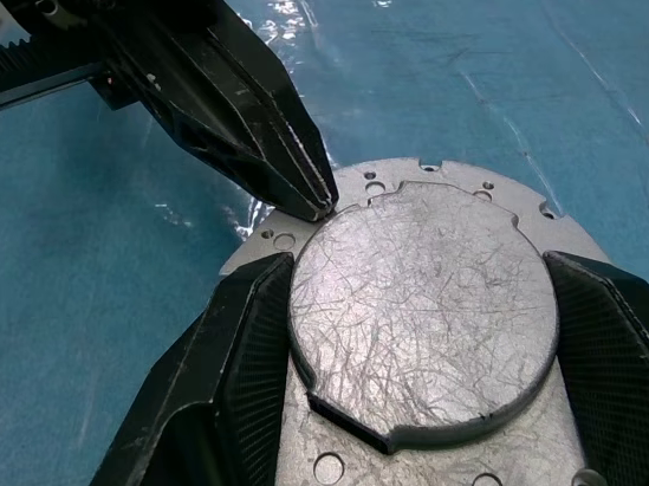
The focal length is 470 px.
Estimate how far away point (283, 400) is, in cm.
8.1
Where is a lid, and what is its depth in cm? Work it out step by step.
Position in the image: (426, 317)
Endpoints: (300, 374), (543, 260)
Apparent span = √((543 − 300)² + (374 − 260)²) = 268 px
Physical span ≈ 5.4 cm
Depth = focal length × physical span ÷ apparent span = 470 × 5.4 ÷ 268 = 9.5 cm
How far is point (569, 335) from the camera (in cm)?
8.6
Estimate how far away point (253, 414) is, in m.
0.069
